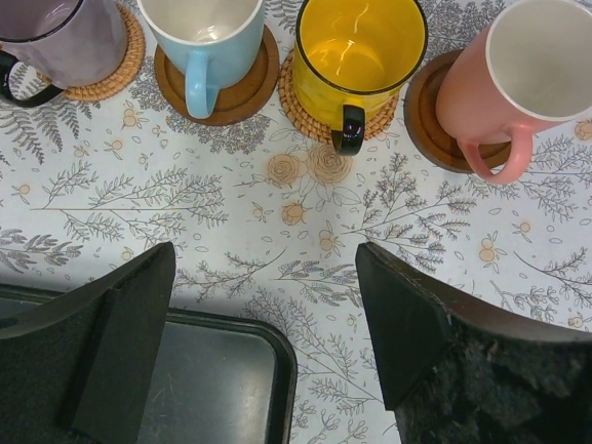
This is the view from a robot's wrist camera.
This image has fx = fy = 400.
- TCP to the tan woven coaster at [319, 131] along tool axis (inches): 7.4
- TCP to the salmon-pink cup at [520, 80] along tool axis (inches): 7.0
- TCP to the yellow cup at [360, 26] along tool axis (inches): 9.1
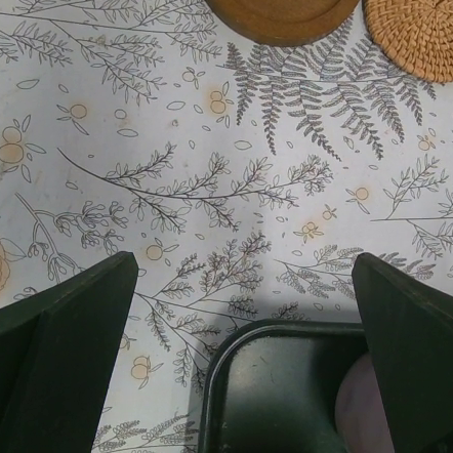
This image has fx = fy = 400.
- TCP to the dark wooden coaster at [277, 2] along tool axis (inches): 6.4
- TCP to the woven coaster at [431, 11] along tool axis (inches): 7.3
